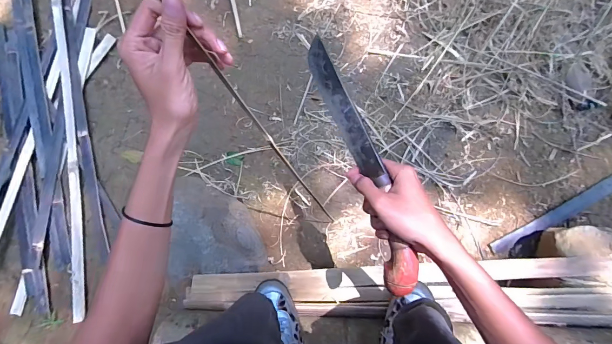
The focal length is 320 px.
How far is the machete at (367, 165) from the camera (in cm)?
41.5
